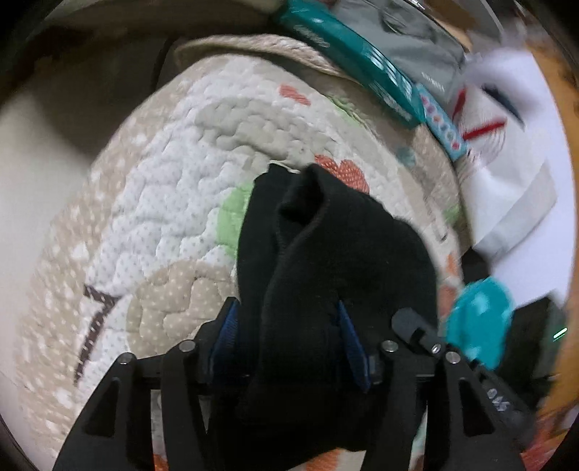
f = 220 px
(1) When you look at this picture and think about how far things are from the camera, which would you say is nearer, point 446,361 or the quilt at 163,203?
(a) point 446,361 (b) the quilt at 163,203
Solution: a
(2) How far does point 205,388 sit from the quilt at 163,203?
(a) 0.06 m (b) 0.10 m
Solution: b
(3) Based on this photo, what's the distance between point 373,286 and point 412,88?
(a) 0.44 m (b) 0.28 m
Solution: a
